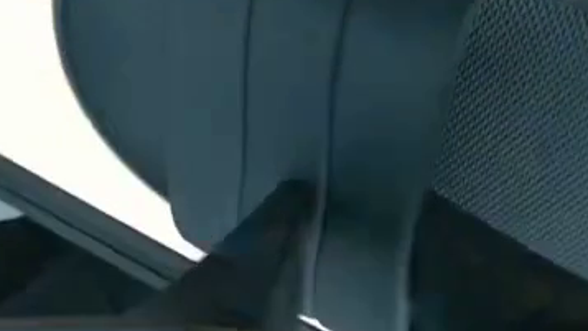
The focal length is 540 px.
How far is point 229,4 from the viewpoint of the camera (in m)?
0.114

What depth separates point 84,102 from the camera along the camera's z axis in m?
0.174

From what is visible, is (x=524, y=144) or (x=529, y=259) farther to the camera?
(x=524, y=144)

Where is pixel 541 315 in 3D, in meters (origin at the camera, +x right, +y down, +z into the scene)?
(0.028, 0.017, 0.061)

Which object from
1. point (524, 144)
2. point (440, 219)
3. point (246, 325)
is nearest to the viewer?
point (246, 325)

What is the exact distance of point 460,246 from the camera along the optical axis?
7.9cm

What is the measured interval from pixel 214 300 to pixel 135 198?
142mm

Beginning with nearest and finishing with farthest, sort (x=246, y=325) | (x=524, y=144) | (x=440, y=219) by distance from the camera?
1. (x=246, y=325)
2. (x=440, y=219)
3. (x=524, y=144)

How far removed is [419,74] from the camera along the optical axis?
0.097m

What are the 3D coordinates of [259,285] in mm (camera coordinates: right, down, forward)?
(-4, 14, 65)

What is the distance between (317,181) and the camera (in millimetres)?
114

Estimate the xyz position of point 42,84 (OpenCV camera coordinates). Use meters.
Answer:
(-0.087, -0.028, 0.187)

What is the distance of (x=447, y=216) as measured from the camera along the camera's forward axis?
0.291 ft

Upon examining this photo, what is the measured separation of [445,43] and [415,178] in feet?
0.085

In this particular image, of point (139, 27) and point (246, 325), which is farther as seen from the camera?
point (139, 27)

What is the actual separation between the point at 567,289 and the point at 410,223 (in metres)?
0.036

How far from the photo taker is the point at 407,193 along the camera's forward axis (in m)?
0.103

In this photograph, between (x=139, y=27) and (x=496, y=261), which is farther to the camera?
(x=139, y=27)

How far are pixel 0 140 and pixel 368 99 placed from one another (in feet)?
0.535

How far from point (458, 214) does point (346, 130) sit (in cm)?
2.9

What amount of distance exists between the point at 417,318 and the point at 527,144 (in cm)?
5.3

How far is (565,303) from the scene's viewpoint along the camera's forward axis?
0.205ft

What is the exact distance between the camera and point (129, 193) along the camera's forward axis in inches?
7.73
